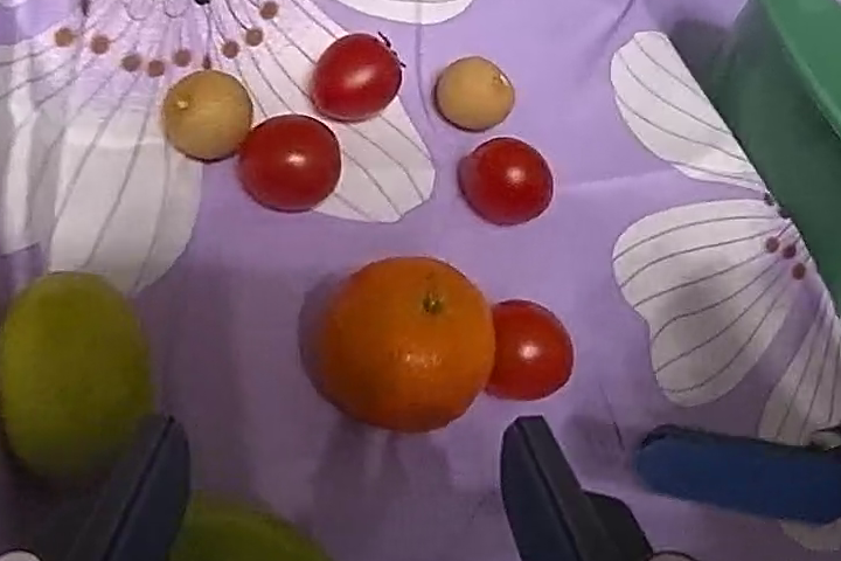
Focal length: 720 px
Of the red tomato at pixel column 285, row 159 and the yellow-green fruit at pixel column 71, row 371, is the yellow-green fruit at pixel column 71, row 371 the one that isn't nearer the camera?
no
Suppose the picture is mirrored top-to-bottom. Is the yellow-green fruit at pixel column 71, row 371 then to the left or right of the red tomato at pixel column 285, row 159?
left
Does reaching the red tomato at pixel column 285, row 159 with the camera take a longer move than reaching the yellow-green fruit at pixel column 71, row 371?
yes
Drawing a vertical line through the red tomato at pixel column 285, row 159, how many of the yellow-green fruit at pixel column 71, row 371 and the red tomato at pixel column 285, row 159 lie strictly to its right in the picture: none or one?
none
